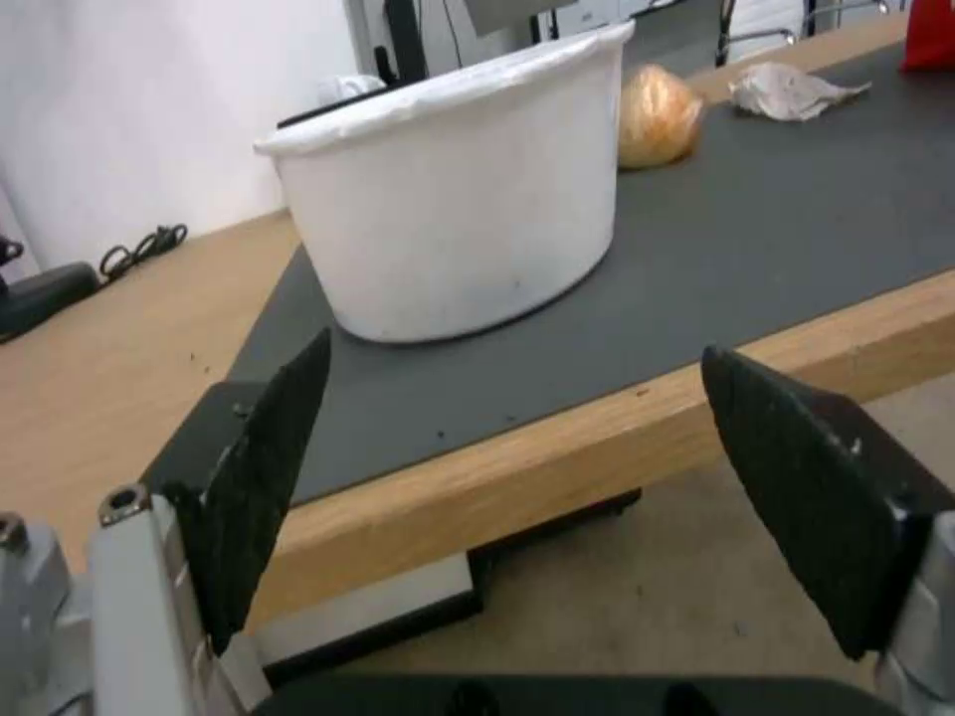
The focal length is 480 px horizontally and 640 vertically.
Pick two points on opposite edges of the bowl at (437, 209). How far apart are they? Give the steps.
Real size ≈ 17.3 cm
Opposite edges: (307, 251), (616, 153)
Size in the image = √((616 − 307)² + (251 − 153)²) = 324 px
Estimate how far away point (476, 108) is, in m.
0.20
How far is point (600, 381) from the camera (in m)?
0.20
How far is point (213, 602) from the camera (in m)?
0.08
